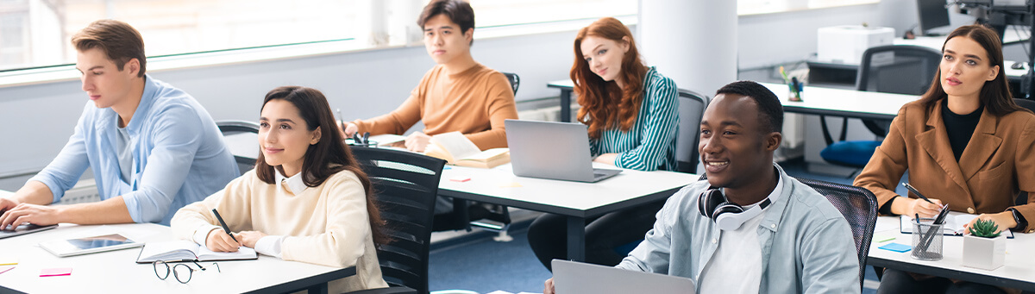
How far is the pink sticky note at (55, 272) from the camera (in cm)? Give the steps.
Edge pixels: (39, 272), (72, 271)
Actual size ≈ 7.5 cm
Size in pixels = √((72 − 39)² + (272 − 271)²) = 33 px
Focal length ≈ 1000 px
Distance = focal length × actual size / size in pixels = 1000 × 7.5 / 33 = 227.3 cm
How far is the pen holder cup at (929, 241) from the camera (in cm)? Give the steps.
Edge pixels: (930, 221), (930, 261)
Actual size ≈ 9.2 cm
Size in pixels = 261 − 221 = 40 px
Distance = focal length × actual size / size in pixels = 1000 × 9.2 / 40 = 230.0 cm
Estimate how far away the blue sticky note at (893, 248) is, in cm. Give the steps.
Edge pixels: (881, 245), (910, 250)
Actual size ≈ 7.1 cm
Size in pixels = √((910 − 881)² + (250 − 245)²) = 29 px
Distance = focal length × actual size / size in pixels = 1000 × 7.1 / 29 = 244.8 cm
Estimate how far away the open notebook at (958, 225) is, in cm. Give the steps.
Edge pixels: (900, 227), (1014, 232)
Actual size ≈ 29.7 cm
Size in pixels = √((1014 − 900)² + (232 − 227)²) = 114 px
Distance = focal length × actual size / size in pixels = 1000 × 29.7 / 114 = 260.5 cm
